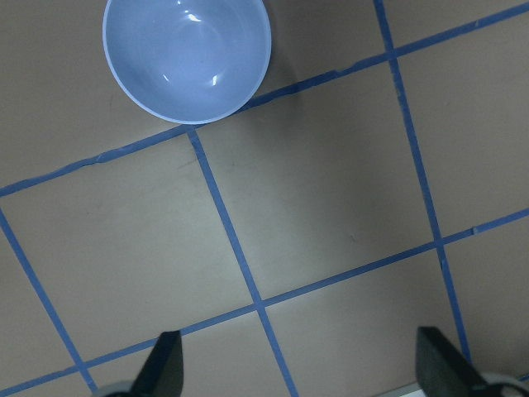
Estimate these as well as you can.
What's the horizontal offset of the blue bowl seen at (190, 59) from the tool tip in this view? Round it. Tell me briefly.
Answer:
0.10 metres left, approximately.
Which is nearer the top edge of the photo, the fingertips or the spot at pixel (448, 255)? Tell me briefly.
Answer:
The spot at pixel (448, 255) is nearer the top of the photo than the fingertips.
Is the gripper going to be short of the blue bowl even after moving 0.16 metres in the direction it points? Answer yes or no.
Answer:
yes
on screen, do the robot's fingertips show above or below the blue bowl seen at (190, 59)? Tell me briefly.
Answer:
In the picture, the robot's fingertips are below the blue bowl seen at (190, 59).
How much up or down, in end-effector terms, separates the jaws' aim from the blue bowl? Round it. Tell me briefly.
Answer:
Roughly 0.18 metres up.
